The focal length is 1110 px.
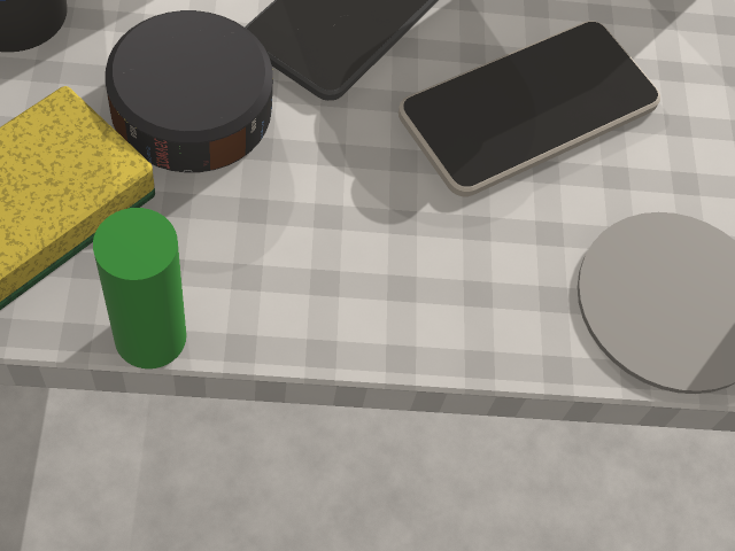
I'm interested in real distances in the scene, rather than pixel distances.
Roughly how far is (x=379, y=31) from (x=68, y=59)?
0.172 metres

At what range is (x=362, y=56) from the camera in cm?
61.4

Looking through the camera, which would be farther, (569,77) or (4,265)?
(569,77)

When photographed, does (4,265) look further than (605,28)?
No

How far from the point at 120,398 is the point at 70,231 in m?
0.997

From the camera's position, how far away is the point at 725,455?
1.539m

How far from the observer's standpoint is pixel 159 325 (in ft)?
1.593

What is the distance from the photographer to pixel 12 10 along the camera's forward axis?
22.60 inches

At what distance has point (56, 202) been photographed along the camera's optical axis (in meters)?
0.529

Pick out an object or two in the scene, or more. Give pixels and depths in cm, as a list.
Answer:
- cylinder (141, 286): 45.0 cm
- coaster (663, 301): 56.4 cm
- phone (527, 107): 60.9 cm
- can (190, 90): 55.8 cm

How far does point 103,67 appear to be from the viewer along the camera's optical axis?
602mm

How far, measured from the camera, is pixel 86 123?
0.552m

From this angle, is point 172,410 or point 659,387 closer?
point 659,387

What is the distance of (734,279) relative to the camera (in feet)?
1.887

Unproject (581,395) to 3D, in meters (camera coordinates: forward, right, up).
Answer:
(0.539, 0.104, -0.058)

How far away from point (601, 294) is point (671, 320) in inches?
1.47

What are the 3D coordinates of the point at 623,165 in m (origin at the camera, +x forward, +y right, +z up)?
(0.607, 0.140, 0.060)

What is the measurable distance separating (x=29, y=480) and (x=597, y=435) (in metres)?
0.761
